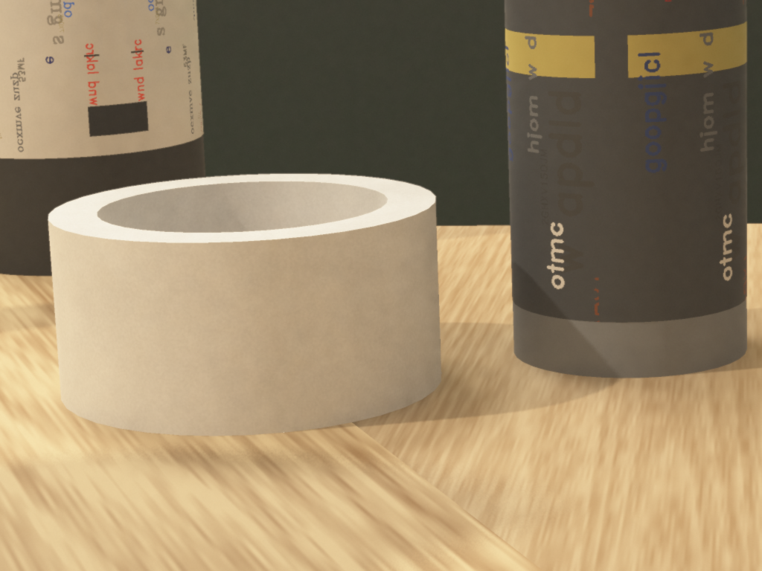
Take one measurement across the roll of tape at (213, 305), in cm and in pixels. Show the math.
Actual size ≈ 9.8 cm
Edge pixels: (55, 313), (438, 296)
Apparent size = √((438 − 55)² + (313 − 296)²) = 383 px
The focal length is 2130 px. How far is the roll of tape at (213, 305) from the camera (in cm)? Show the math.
Depth = focal length × actual size / apparent size = 2130 × 9.8 / 383 = 54.5 cm
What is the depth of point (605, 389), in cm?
54.9
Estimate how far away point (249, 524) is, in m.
0.452
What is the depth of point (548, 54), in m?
0.550
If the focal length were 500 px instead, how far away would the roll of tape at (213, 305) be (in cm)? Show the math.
Depth = focal length × actual size / apparent size = 500 × 9.8 / 383 = 12.8 cm
